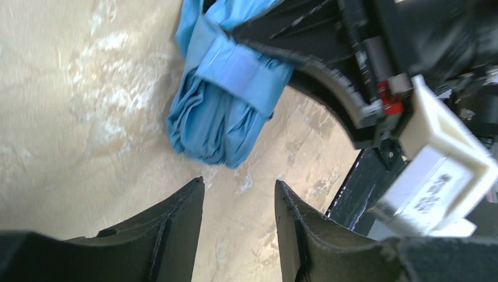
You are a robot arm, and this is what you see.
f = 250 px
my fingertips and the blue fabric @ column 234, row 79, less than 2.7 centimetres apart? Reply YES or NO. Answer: NO
